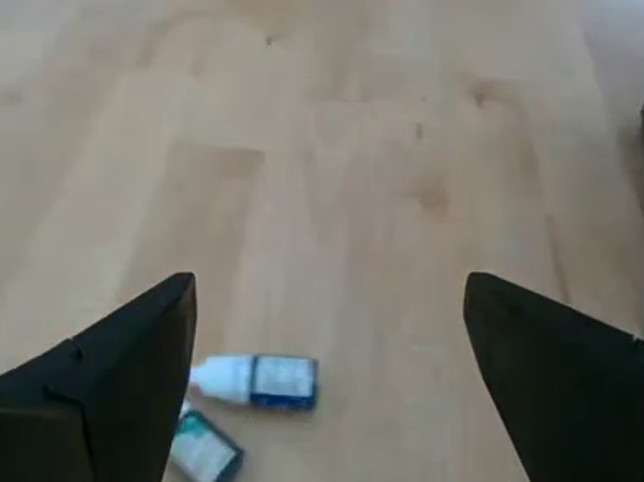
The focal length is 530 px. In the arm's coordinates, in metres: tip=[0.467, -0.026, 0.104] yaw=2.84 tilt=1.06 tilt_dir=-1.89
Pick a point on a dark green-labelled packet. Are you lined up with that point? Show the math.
Dark green-labelled packet: at (198, 450)
Where the gripper would land if lowered straight down: (300, 440)
Offset right in the image ≈ -0.034 m
Offset up in the image ≈ -0.008 m
Image right, in the arm's axes = (cos(yaw), sin(yaw)) = (cos(2.84), sin(2.84)) = (-0.955, 0.297)
Image up, in the arm's axes = (-sin(yaw), cos(yaw)) = (-0.297, -0.955)
Move = offset right × image right + offset up × image up = -0.034 × (-0.955, 0.297) + (-0.008) × (-0.297, -0.955) = (0.035, -0.002) m
Goal = tip + move = (0.467, -0.026) + (0.035, -0.002) = (0.502, -0.028) m
Distance to move = √(0.035² + (-0.002)²) = 0.035 m
Lined up (within 0.02 m)? 0.035 ≥ 0.02, so no
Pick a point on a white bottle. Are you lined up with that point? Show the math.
White bottle: at (254, 379)
Where the gripper would land if lowered straight down: (300, 440)
Offset right in the image ≈ -0.016 m
Offset up in the image ≈ 0.016 m
Image right, in the arm's axes = (cos(yaw), sin(yaw)) = (cos(2.84), sin(2.84)) = (-0.955, 0.297)
Image up, in the arm's axes = (-sin(yaw), cos(yaw)) = (-0.297, -0.955)
Move = offset right × image right + offset up × image up = -0.016 × (-0.955, 0.297) + 0.016 × (-0.297, -0.955) = (0.011, -0.020) m
Goal = tip + move = (0.467, -0.026) + (0.011, -0.020) = (0.478, -0.046) m
Distance to move = √(0.011² + (-0.020)²) = 0.023 m
Lined up (within 0.02 m)? 0.023 ≥ 0.02, so no
